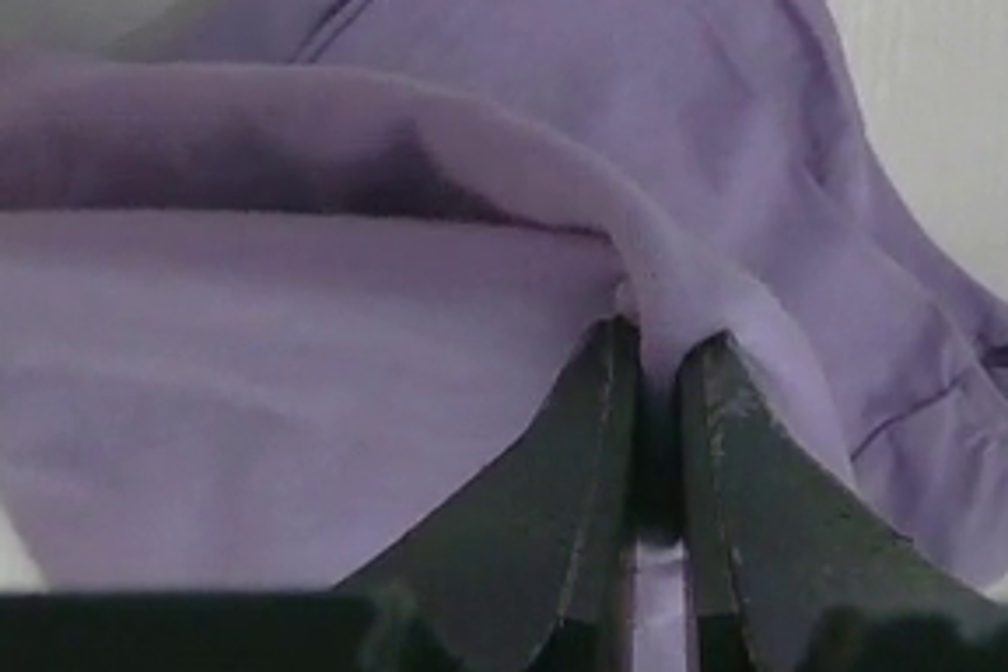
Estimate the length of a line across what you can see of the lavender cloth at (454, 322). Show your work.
Real size ≈ 20.4 cm
Opposite edges: (34, 548), (854, 107)
Apparent size = √((854 − 34)² + (548 − 107)²) = 931 px
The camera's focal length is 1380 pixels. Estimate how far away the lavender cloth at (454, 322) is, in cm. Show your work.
Depth = focal length × real size / apparent size = 1380 × 20.4 / 931 = 30.2 cm
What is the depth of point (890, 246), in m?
0.34
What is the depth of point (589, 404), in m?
0.12
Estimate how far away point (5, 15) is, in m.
0.27
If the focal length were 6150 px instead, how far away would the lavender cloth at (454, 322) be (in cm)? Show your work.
Depth = focal length × real size / apparent size = 6150 × 20.4 / 931 = 134.8 cm
